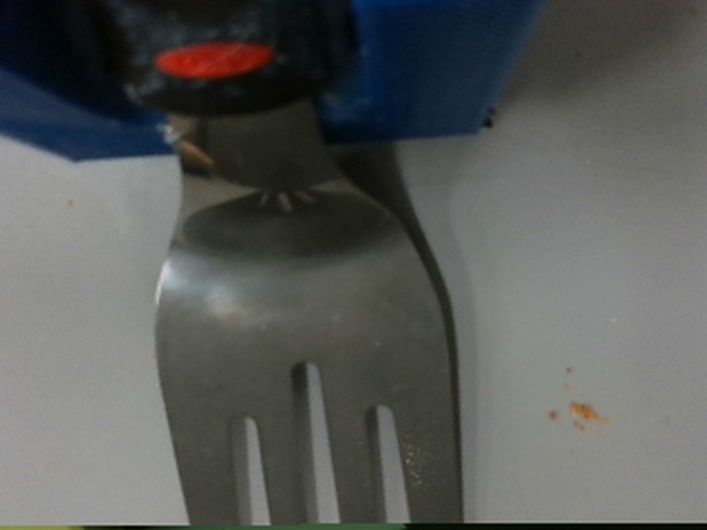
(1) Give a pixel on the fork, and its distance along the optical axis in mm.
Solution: x=310, y=332, 97 mm
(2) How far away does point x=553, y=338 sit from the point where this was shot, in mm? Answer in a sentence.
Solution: From the look of it, point x=553, y=338 is 101 mm from the camera.
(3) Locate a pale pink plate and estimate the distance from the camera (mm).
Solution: I don't see the pale pink plate anywhere in the frame.
